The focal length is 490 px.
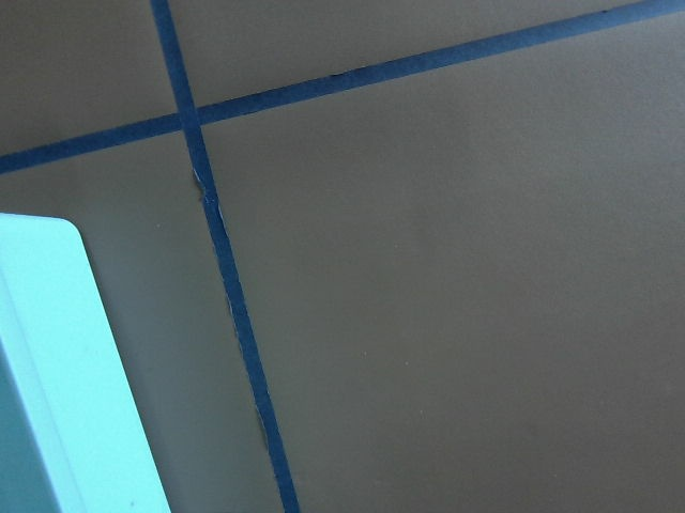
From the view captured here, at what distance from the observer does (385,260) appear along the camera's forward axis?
29.8 cm

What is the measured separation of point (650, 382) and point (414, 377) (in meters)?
0.148

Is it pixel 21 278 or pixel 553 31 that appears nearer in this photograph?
pixel 21 278

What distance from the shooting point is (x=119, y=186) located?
289mm

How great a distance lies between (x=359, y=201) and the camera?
0.963 ft

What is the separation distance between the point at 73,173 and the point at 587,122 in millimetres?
302

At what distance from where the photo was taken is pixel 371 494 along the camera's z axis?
313mm

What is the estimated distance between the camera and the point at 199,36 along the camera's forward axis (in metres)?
0.282

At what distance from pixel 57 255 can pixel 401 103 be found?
20.0 cm

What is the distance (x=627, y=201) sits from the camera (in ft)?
0.973

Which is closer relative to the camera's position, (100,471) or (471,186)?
(100,471)

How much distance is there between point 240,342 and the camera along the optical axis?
0.988 feet

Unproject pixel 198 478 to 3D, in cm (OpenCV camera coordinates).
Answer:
(-9.1, 14.0, 31.0)

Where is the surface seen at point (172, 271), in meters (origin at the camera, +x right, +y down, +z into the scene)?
(-0.102, 0.010, 0.295)

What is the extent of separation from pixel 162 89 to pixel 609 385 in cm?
32.4

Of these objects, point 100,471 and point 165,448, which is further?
point 165,448

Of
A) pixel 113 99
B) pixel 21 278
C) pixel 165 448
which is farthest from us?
pixel 165 448

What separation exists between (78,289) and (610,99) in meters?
0.314

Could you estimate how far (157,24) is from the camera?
280mm

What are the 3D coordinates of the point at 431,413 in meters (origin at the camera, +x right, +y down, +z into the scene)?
(0.055, 0.099, 0.308)

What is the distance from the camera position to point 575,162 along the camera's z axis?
29.4cm

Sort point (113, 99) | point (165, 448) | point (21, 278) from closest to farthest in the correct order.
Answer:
point (21, 278)
point (113, 99)
point (165, 448)

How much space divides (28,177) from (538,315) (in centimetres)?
31.5
